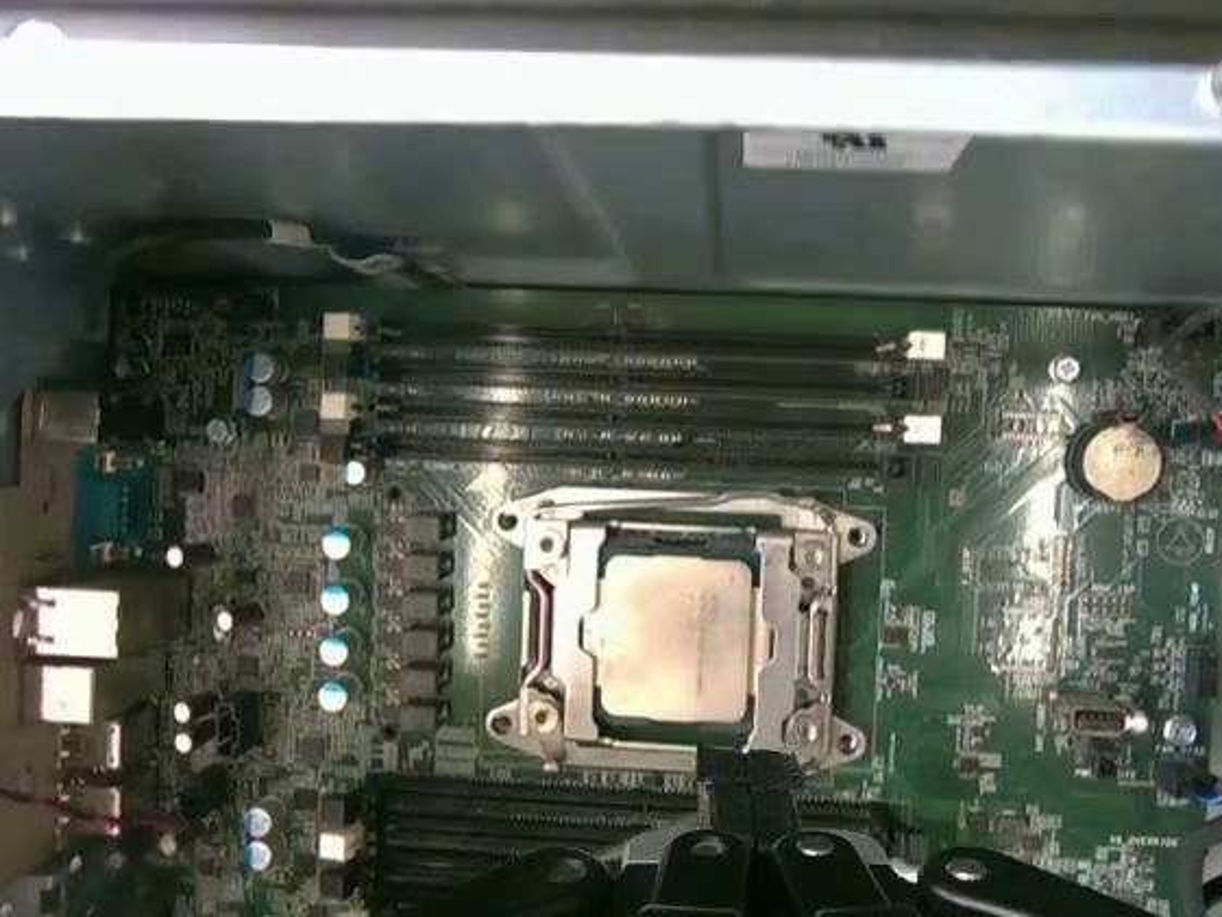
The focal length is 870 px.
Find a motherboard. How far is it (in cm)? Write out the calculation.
Position in the image: (515, 545)
Edges: (190, 627), (1212, 627)
Size in the image = 1212 − 190 = 1022 px
Real size ≈ 28.1 cm
Depth = focal length × real size ÷ size in the image = 870 × 28.1 ÷ 1022 = 23.9 cm
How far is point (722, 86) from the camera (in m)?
0.082
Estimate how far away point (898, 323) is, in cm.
22.9
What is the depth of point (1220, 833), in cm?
20.4
